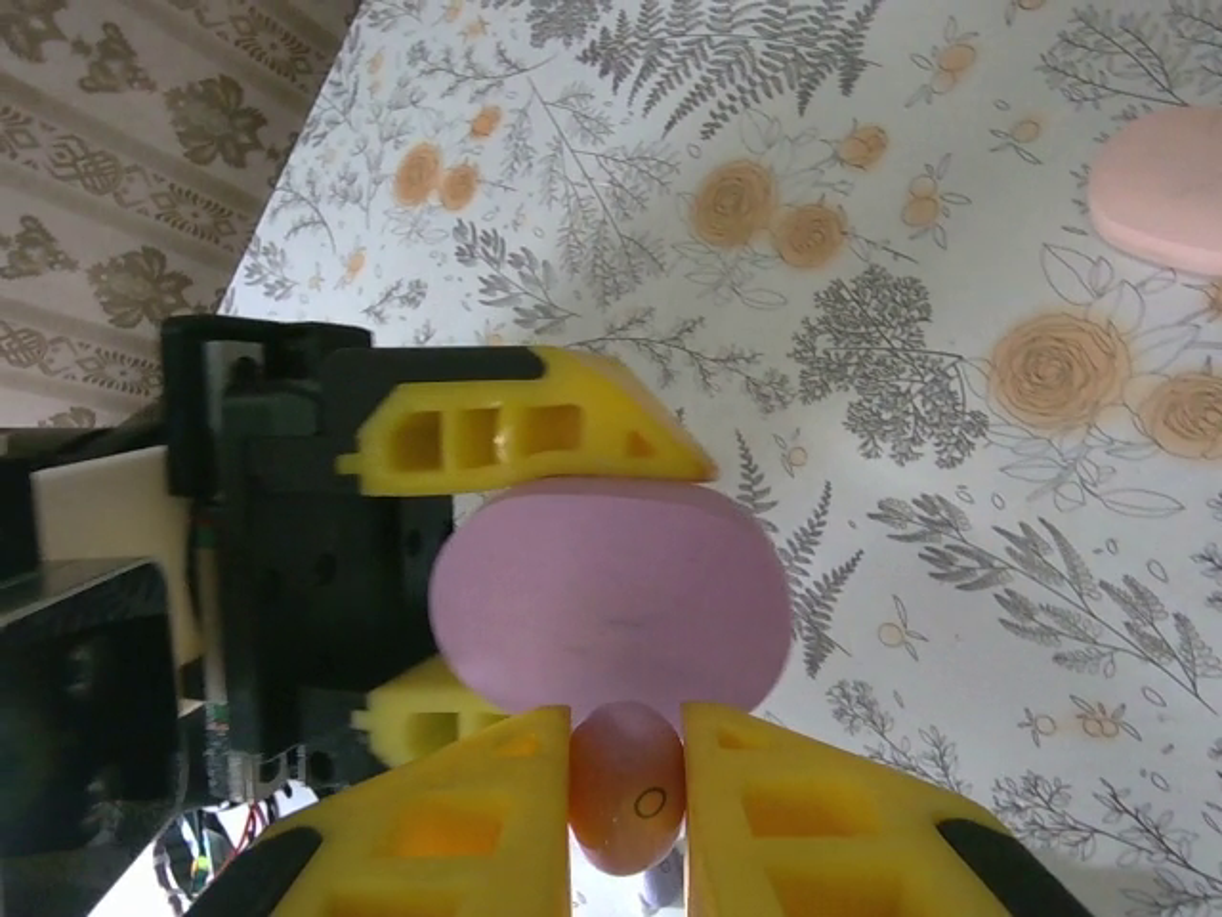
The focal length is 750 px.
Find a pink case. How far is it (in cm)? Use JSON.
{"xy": [1165, 191], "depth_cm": 21.5}
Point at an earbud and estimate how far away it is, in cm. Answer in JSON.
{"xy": [625, 791], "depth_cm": 8.6}
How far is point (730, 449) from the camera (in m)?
0.305
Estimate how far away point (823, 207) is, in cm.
30.0
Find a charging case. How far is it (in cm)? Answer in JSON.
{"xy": [611, 602], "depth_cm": 11.7}
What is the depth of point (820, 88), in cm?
31.0
